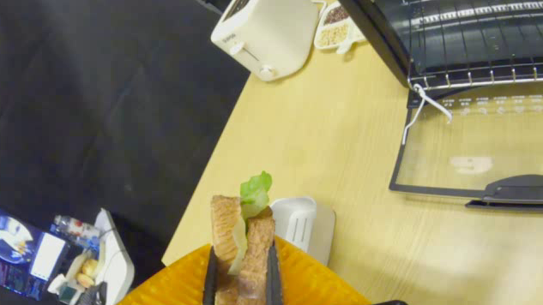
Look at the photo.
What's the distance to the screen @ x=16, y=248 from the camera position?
~54.9 centimetres
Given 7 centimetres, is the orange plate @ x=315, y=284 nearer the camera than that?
No
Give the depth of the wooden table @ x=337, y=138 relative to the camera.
~35.5 centimetres
